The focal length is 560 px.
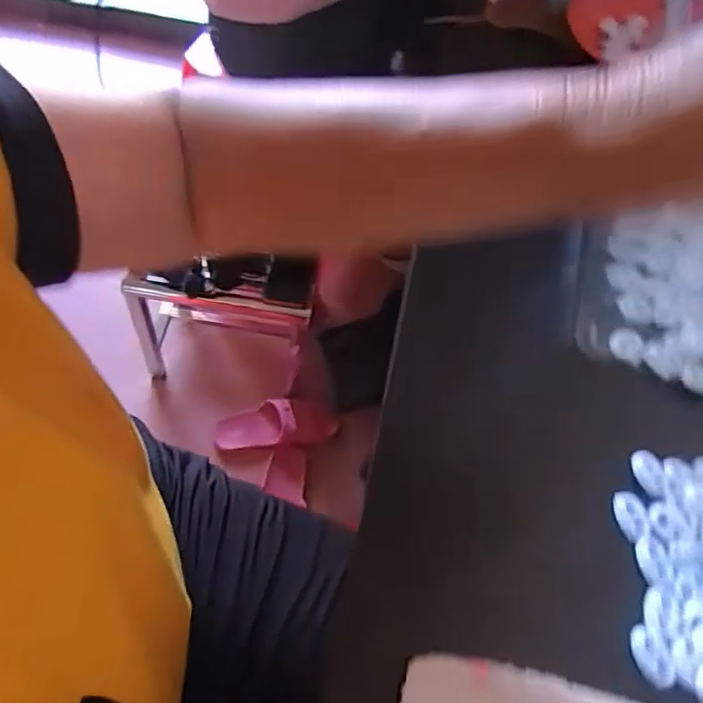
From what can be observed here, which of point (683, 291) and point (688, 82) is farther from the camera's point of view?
point (683, 291)

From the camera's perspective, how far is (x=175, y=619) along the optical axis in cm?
30.2

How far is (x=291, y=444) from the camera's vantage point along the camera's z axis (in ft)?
3.525

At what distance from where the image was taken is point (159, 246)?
0.930ft

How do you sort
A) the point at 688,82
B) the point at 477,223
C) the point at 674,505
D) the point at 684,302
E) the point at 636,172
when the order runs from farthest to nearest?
the point at 684,302
the point at 674,505
the point at 477,223
the point at 636,172
the point at 688,82

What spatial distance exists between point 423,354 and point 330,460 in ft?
1.799

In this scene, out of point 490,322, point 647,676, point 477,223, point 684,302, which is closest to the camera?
point 477,223

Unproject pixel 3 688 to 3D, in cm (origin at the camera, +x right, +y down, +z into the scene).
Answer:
(-12.8, 12.2, 19.5)

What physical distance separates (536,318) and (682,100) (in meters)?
0.335

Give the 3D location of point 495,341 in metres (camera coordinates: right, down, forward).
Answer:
(0.122, -0.012, 0.520)

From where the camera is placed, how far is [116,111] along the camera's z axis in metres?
0.249

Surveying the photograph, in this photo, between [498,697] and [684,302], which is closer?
[498,697]

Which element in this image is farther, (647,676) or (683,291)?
(683,291)

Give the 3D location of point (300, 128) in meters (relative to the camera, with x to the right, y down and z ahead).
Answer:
(-0.025, -0.102, 0.249)

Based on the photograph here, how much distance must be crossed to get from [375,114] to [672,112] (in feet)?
0.350

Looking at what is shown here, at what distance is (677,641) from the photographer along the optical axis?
29.6 centimetres

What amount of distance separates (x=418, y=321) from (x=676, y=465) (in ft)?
0.770

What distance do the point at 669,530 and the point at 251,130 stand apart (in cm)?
29.9

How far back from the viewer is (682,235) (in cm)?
42.0

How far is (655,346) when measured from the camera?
0.389 m

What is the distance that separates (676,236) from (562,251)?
72mm

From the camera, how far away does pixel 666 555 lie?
318 mm

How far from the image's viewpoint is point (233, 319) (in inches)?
43.23
